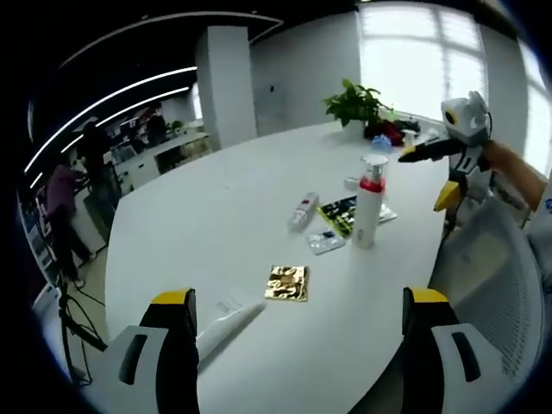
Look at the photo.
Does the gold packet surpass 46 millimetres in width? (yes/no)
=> yes
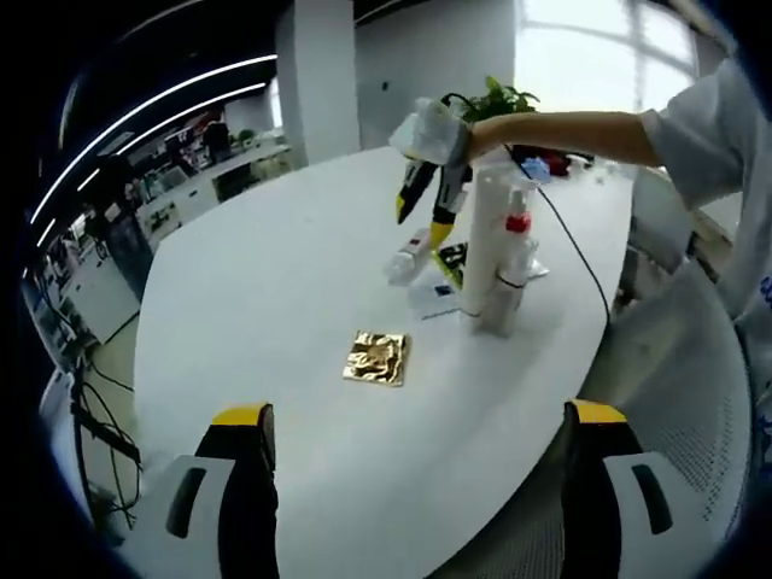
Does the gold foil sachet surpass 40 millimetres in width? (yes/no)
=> yes
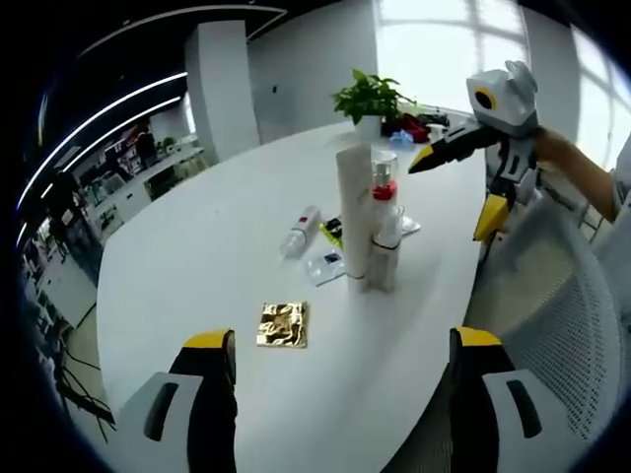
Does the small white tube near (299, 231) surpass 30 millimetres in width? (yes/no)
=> yes
